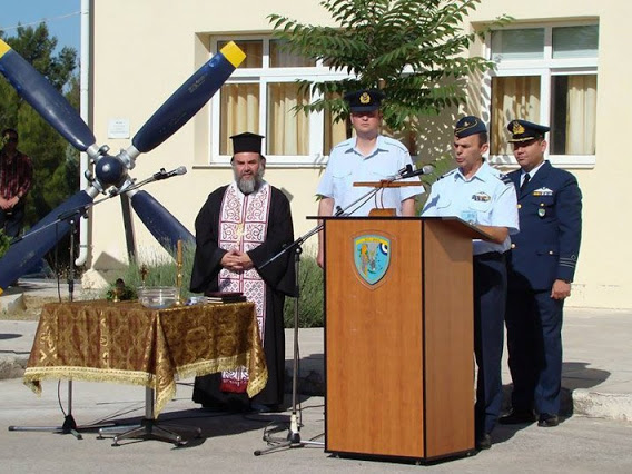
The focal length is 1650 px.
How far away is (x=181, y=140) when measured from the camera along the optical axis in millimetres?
20867

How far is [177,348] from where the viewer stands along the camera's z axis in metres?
9.38

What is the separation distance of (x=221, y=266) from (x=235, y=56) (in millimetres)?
6358

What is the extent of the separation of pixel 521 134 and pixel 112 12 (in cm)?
1167

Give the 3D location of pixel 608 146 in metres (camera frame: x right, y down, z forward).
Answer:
(3.24, -1.00, 18.23)

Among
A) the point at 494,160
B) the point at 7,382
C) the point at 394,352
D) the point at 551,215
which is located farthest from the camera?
the point at 494,160

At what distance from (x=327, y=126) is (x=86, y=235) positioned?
11.5ft

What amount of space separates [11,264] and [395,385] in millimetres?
9471

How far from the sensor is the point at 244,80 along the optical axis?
21213 mm

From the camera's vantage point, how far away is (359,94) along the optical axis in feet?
34.5

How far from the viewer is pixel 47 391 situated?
1262 cm

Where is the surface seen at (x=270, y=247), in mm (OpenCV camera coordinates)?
(-302, 71, 11042)

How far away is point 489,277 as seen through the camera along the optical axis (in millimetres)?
9665

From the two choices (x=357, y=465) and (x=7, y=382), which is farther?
(x=7, y=382)

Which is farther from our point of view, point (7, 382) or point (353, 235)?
point (7, 382)

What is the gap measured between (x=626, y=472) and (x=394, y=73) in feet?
33.8

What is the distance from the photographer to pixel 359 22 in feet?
61.8

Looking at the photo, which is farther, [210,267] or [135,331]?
[210,267]

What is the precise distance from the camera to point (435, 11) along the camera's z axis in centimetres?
1873

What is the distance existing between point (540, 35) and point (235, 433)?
9.93m

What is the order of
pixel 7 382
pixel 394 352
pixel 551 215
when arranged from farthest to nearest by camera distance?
pixel 7 382 → pixel 551 215 → pixel 394 352

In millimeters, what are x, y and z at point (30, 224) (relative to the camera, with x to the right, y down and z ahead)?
(-5231, -235, 30140)

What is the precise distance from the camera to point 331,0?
19.7 meters
